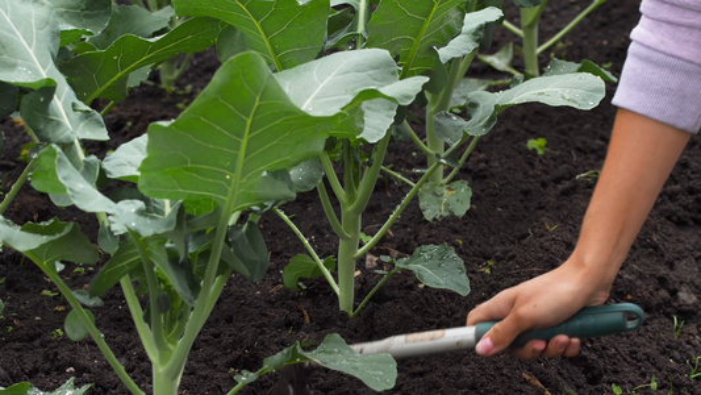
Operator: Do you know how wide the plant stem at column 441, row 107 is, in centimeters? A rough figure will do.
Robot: 2
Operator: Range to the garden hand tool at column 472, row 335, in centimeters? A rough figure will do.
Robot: 103
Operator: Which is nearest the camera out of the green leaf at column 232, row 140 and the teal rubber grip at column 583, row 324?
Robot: green leaf
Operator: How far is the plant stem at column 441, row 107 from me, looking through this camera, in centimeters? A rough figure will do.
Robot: 138
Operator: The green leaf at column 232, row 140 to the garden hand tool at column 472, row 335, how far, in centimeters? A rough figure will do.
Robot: 30
